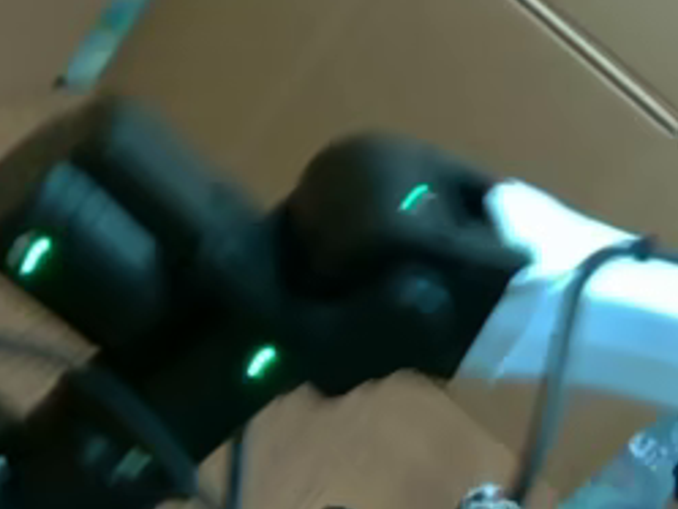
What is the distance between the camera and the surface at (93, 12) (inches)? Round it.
43 in
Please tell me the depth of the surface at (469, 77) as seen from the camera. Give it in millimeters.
1027 mm
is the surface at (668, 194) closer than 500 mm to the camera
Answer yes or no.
No
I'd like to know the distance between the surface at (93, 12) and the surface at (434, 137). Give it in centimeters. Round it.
44 cm
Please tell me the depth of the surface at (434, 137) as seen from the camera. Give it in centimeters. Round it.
106 cm
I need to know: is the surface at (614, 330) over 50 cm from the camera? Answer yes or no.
No
